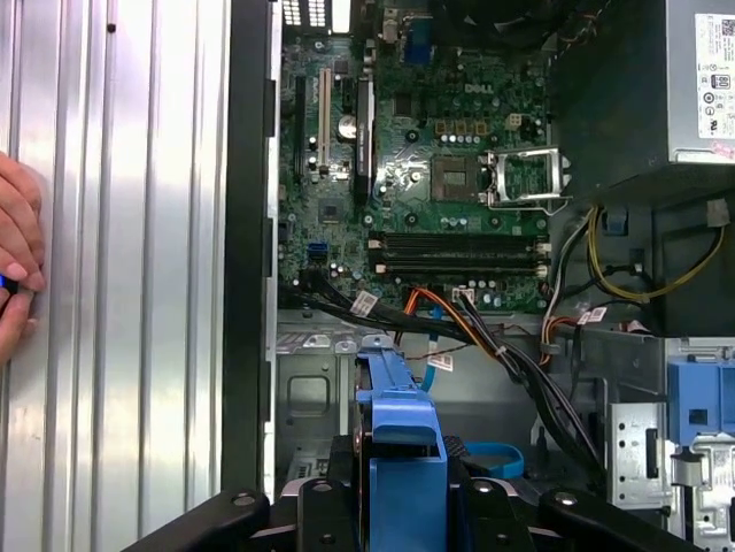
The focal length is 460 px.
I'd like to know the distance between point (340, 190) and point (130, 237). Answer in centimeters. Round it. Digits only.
19
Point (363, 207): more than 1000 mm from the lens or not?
no
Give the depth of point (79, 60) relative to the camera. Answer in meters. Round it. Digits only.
0.41
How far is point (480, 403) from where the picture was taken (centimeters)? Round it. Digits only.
42
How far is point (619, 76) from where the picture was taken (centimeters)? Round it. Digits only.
32
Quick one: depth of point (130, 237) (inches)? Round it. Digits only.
16
